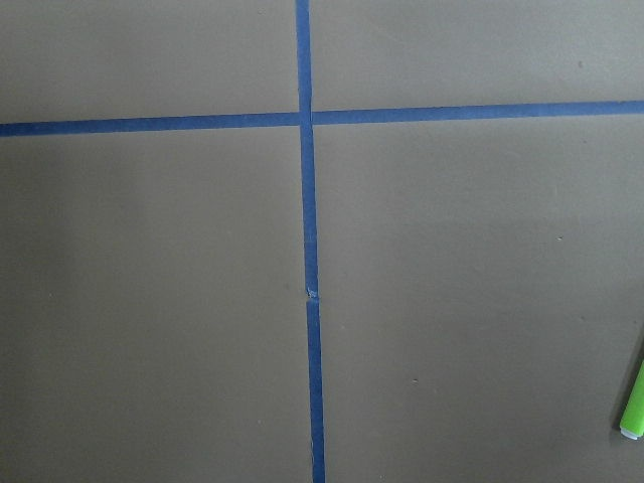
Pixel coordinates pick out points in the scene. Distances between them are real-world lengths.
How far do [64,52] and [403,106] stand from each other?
0.258m

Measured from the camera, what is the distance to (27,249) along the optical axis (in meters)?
0.362

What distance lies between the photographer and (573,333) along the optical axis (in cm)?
36.0

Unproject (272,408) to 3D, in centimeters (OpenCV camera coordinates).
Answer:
(-4.0, 12.9, 36.8)

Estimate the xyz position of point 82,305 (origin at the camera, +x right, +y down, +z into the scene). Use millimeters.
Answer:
(-188, 48, 365)

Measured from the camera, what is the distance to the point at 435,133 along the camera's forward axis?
352mm

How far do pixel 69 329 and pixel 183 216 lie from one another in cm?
12.7

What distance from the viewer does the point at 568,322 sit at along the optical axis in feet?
1.181

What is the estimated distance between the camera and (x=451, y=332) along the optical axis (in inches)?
14.25

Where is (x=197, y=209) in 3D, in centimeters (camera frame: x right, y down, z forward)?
(-9.6, -2.6, 35.9)

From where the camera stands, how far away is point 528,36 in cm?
34.6

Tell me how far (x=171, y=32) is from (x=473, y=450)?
39.6 centimetres

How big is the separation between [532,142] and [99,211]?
0.334 m

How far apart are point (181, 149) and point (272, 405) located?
0.210 m

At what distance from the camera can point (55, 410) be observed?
0.370 m

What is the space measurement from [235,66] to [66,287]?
0.703 feet

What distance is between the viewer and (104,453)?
0.372m

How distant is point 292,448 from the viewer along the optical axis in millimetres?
370
